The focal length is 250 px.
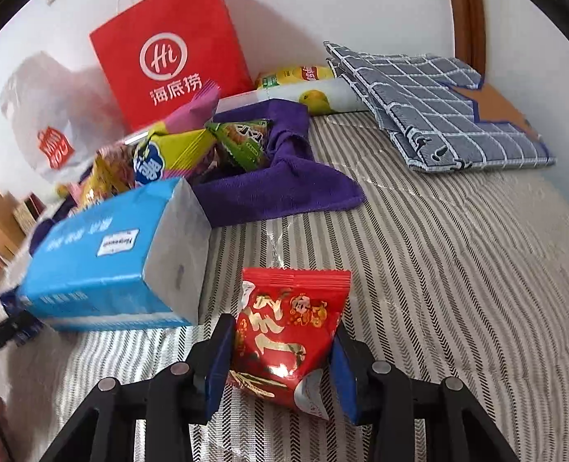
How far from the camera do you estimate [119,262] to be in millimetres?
102

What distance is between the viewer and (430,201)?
0.18 metres

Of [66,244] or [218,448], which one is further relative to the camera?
[66,244]

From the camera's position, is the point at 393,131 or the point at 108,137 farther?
the point at 108,137

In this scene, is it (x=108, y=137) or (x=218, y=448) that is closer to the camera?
(x=218, y=448)

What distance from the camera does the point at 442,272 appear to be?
5.18 inches

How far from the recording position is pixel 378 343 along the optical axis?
0.11 metres

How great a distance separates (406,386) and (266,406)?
6.8cm

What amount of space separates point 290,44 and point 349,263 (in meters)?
0.45

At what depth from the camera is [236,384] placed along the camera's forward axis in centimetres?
9.8

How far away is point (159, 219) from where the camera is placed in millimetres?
120

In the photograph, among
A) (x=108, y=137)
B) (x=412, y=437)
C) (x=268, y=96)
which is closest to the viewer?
(x=412, y=437)

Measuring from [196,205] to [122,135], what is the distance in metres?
0.38

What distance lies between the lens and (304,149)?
0.690 feet

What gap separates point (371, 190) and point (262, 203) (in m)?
0.09

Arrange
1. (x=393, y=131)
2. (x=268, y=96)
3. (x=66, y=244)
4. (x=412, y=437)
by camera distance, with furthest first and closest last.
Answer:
(x=268, y=96), (x=393, y=131), (x=66, y=244), (x=412, y=437)

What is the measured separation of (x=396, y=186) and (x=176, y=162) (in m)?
0.17

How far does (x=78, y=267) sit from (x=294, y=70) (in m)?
0.45

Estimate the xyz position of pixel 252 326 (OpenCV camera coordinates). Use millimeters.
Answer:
(-13, 39, 99)

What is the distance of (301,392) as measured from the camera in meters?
0.08

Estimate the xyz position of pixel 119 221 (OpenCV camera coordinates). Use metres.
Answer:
(-0.094, -0.007, 0.123)

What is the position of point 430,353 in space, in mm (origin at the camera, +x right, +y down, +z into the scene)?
(73, 59, 99)

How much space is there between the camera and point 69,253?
116 mm
